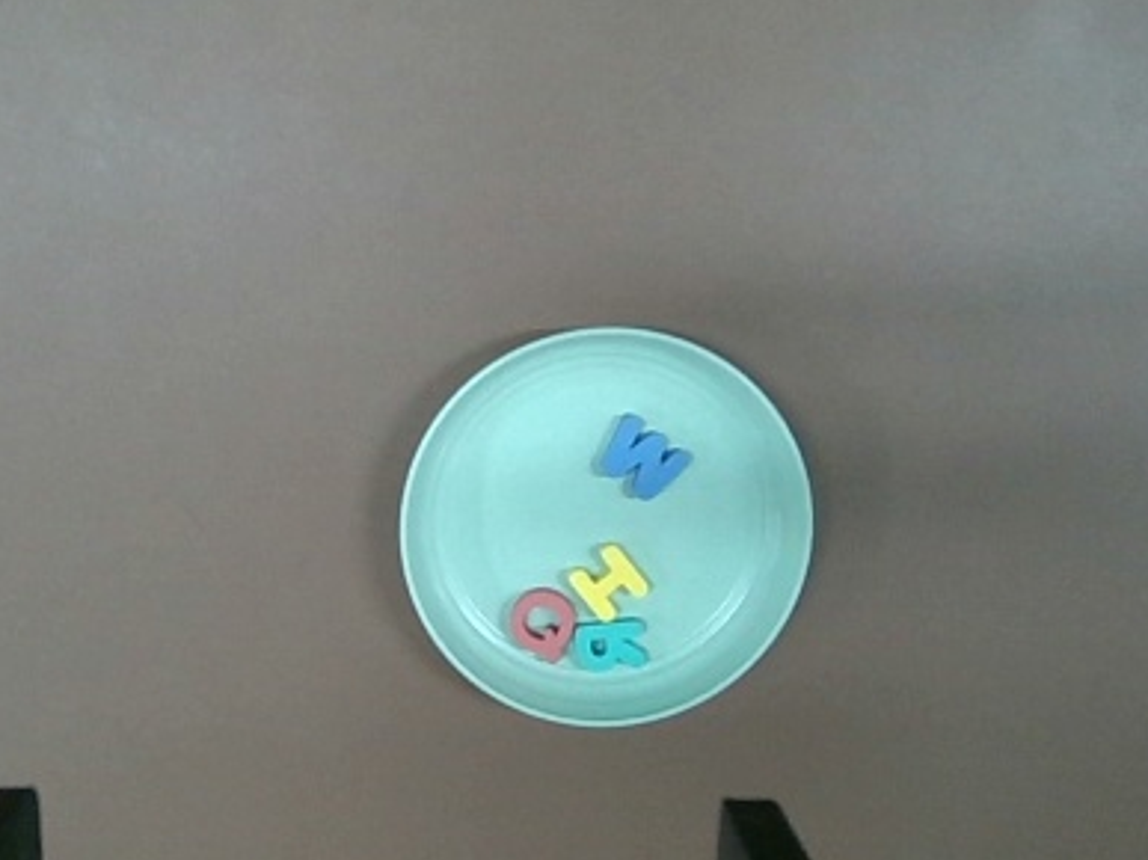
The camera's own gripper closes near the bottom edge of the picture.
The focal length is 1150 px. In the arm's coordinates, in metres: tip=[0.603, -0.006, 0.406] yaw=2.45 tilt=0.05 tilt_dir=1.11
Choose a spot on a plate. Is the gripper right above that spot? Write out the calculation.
Plate: at (606, 514)
Going straight down, the gripper lands at: (423, 438)
Offset right in the picture ≈ 0.091 m
Offset up in the picture ≈ -0.045 m
Picture right, in the arm's axes = (cos(yaw), sin(yaw)) = (cos(2.45), sin(2.45)) = (-0.770, 0.638)
Picture up, in the arm's axes = (-sin(yaw), cos(yaw)) = (-0.638, -0.770)
Move = offset right × picture right + offset up × picture up = 0.091 × (-0.770, 0.638) + (-0.045) × (-0.638, -0.770) = (-0.041, 0.093) m
Target = tip + move = (0.603, -0.006) + (-0.041, 0.093) = (0.562, 0.087) m
Length of the move = √((-0.041)² + 0.093²) = 0.102 m
Lined up (within 0.02 m)? 0.102 ≥ 0.02, so no
